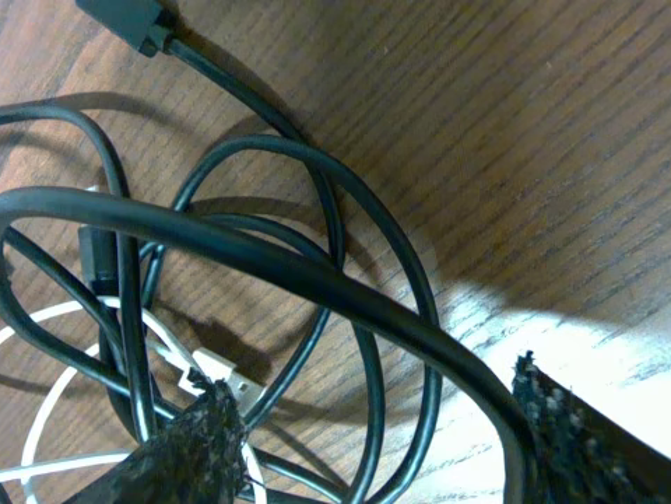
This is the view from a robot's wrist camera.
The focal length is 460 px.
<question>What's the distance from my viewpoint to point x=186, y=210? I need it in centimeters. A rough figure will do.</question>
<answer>15 cm</answer>
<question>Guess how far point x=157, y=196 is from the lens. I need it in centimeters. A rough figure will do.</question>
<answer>15 cm</answer>
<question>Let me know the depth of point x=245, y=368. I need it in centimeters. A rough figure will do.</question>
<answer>16 cm</answer>
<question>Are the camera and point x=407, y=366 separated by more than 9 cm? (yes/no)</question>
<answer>yes</answer>
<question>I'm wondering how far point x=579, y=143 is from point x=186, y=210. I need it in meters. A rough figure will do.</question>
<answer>0.11 m</answer>
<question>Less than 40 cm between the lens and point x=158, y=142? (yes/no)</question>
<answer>yes</answer>
